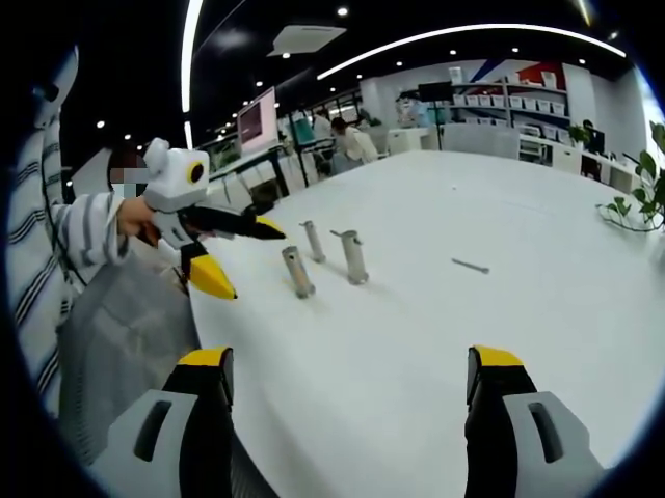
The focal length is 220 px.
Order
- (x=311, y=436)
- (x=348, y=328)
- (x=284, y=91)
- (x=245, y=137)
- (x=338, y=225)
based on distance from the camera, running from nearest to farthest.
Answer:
(x=311, y=436) → (x=348, y=328) → (x=338, y=225) → (x=245, y=137) → (x=284, y=91)

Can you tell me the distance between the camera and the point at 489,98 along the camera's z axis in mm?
2935

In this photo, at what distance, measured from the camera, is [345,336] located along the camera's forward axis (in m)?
0.207

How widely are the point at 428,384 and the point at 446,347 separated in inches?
1.58

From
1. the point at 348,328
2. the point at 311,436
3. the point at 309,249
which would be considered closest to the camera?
the point at 311,436

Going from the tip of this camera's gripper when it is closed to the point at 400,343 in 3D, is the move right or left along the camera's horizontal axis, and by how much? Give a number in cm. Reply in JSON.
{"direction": "right", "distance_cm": 4.8}

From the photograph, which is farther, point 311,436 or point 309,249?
point 309,249

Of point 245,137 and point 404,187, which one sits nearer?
point 404,187

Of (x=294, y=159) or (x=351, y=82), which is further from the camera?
(x=351, y=82)

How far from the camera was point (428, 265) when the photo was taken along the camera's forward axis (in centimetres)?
27.0

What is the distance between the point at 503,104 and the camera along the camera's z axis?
2.778m

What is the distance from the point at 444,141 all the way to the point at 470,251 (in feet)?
3.309

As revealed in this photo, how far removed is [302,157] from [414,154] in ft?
4.702

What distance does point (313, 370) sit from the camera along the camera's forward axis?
7.05 inches

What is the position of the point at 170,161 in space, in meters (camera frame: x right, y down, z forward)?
(-0.178, -0.095, 0.161)

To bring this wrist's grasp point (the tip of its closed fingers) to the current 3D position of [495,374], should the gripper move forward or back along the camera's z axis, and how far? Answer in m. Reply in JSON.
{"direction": "back", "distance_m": 0.061}

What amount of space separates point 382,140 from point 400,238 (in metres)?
3.467

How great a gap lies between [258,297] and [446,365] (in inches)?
9.72

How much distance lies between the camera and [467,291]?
0.707 feet

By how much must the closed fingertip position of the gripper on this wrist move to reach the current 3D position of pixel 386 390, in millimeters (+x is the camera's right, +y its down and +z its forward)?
(30, 48, 24)

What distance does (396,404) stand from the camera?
0.137 metres

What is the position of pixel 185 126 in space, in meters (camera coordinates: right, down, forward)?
(-3.716, -3.012, 3.544)

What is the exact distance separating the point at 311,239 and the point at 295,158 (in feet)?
6.586

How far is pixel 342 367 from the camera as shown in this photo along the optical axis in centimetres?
17.7

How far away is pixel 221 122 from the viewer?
4186 millimetres

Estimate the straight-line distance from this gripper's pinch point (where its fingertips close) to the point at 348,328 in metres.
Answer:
0.090

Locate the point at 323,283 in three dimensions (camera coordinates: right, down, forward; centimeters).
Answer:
(-2.5, 3.9, 28.4)
